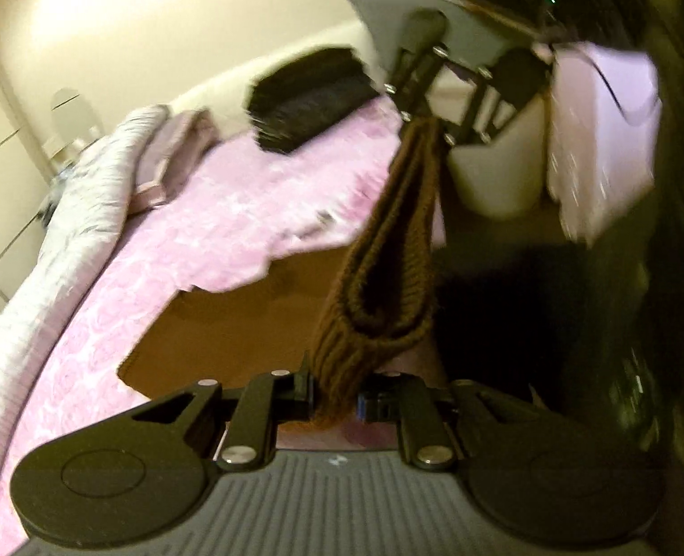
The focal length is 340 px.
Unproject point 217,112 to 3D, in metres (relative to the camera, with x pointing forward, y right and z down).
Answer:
(1.120, -0.480, -0.642)

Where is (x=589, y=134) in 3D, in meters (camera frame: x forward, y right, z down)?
(0.551, 0.567, -0.325)

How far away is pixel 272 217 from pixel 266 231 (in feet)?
0.138

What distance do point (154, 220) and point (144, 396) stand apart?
0.653 metres

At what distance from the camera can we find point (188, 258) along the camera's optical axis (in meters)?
0.593

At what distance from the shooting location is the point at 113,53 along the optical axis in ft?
3.430

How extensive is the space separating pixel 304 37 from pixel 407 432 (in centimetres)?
143.5

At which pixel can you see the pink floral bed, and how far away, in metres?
(218, 225), 0.648 metres

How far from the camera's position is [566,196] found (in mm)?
809

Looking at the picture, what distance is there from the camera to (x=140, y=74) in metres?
1.158

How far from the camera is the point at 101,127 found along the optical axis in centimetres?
133.5

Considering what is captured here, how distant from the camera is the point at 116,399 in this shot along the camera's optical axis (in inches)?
14.99

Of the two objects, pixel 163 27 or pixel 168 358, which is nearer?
pixel 168 358

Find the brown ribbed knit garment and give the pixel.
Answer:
(389, 270)

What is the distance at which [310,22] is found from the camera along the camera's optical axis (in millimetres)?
1040

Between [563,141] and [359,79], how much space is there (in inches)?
24.04

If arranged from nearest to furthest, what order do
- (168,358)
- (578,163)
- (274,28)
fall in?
1. (168,358)
2. (578,163)
3. (274,28)

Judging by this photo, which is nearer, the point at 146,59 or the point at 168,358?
the point at 168,358

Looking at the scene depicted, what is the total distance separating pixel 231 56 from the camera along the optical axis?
44.98 inches
